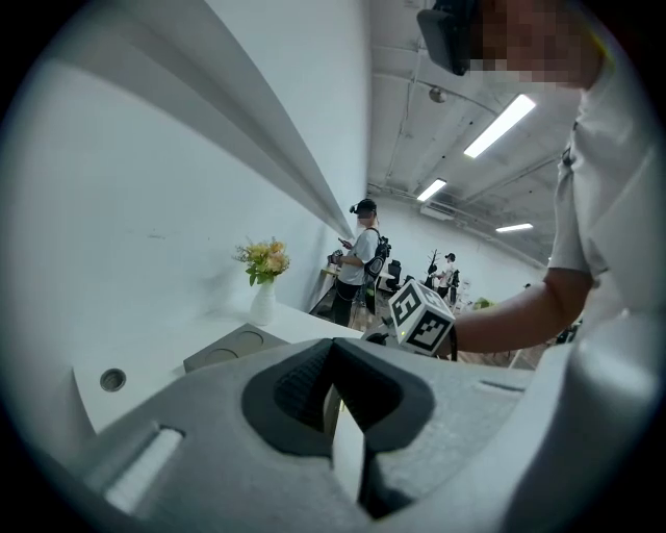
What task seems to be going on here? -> Operating a hand-held gripper at a table
Which is the more distant of the box located at (234, 347) and the spot at (292, 123)? -> The spot at (292, 123) is further.
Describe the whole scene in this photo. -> A fisheye view looks past a grey gripper with black jaws towards a white table against a white wall, with a vase of flowers on it. A person in a light short-sleeved shirt and dark headgear leans in on the right, with a cube covered in black and white markers near their arm. Other people stand further back in a large room with bright ceiling lights.
Which sits in front relative to the camera, the spot at (201, 278) or the spot at (461, 174)? -> The spot at (201, 278) sits closer.
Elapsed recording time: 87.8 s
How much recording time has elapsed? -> The elapsed recording time is 87.8 seconds.
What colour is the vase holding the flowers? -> White
Checking: how far is the spot at (418, 247) from my camera right now? (in feet) -> Depth: 14.4ft.
